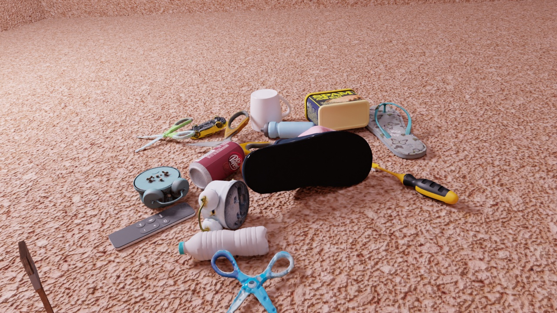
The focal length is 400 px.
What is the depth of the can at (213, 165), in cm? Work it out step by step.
Edge pixels: (191, 181), (242, 148)
Real span parallel to the image plane ≈ 12.2 cm
Apparent span = √((242 − 191)² + (181 − 148)²) = 61 px
Distance from the camera = focal length × real span / apparent span = 400 × 12.2 / 61 = 80.0 cm
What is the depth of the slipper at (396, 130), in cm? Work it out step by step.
Edge pixels: (372, 105), (424, 155)
Real span parallel to the image plane ≈ 17.0 cm
Apparent span = √((424 − 372)² + (155 − 105)²) = 72 px
Distance from the camera = focal length × real span / apparent span = 400 × 17.0 / 72 = 94.4 cm
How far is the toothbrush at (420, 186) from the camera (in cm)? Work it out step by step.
Edge pixels: (372, 167), (458, 199)
Real span parallel to the image plane ≈ 17.3 cm
Apparent span = √((458 − 372)² + (199 − 167)²) = 92 px
Distance from the camera = focal length × real span / apparent span = 400 × 17.3 / 92 = 75.2 cm
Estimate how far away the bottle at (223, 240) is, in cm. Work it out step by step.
Edge pixels: (178, 248), (267, 239)
Real span parallel to the image plane ≈ 13.8 cm
Apparent span = √((267 − 178)² + (248 − 239)²) = 89 px
Distance from the camera = focal length × real span / apparent span = 400 × 13.8 / 89 = 62.0 cm
